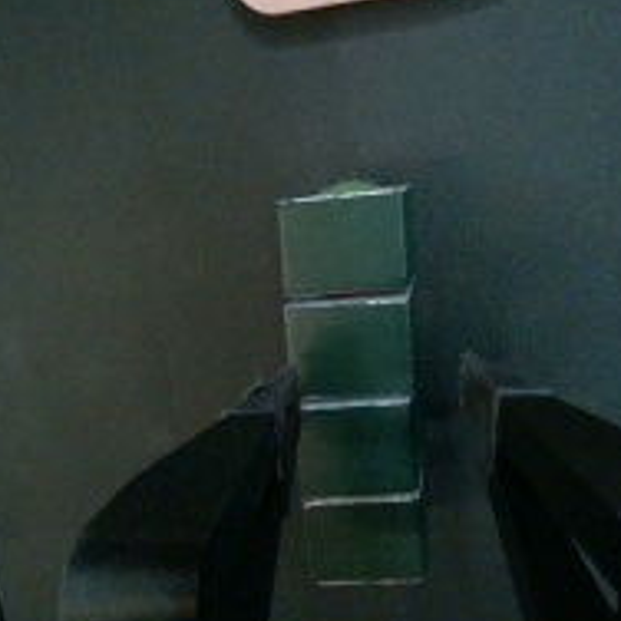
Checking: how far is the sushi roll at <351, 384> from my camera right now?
Roughly 14 centimeters from the viewpoint.
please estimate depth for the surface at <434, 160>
Maybe 18 centimeters.
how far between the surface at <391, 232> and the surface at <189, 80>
approx 10 centimeters
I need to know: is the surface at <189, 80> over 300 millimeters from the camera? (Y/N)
N
